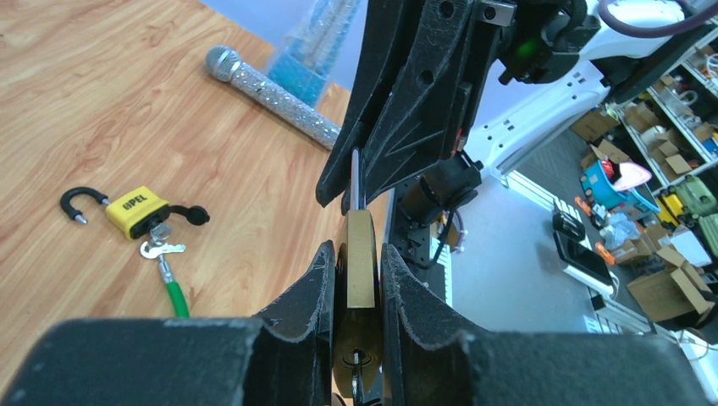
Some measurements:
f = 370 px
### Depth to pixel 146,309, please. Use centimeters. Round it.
That's 34 centimeters.

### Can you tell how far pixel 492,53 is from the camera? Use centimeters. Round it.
Pixel 492,53 sits about 20 centimeters away.

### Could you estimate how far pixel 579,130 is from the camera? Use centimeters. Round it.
Approximately 440 centimeters.

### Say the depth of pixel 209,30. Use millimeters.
Its depth is about 617 millimeters.

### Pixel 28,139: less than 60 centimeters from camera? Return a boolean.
true

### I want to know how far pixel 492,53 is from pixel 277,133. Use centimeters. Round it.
Somewhere around 42 centimeters.

